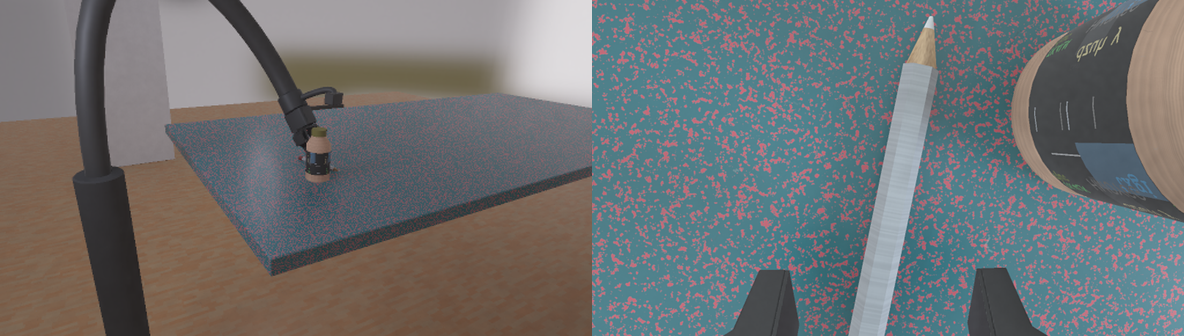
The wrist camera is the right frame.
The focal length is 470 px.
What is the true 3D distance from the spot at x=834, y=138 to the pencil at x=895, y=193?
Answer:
Around 2.5 centimeters.
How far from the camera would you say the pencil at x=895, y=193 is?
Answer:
It's 13.1 centimeters away.
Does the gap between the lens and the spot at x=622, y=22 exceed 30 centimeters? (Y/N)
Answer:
N
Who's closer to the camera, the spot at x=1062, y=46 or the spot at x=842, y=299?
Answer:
The spot at x=1062, y=46 is nearer the lens.
